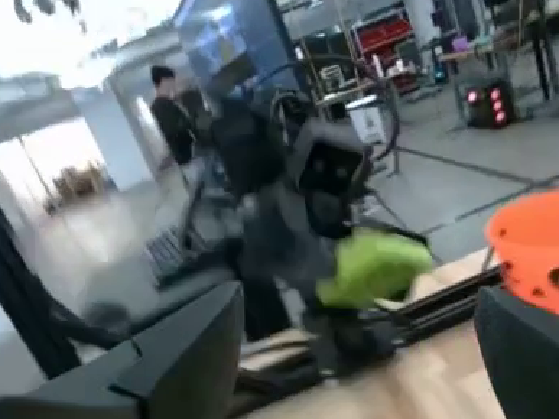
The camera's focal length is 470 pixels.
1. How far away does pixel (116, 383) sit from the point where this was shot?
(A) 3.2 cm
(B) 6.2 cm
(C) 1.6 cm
B
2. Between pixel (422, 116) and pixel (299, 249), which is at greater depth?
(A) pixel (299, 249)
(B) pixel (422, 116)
B
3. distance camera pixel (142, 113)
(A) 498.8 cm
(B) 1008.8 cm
A
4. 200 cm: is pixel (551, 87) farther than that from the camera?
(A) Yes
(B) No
A
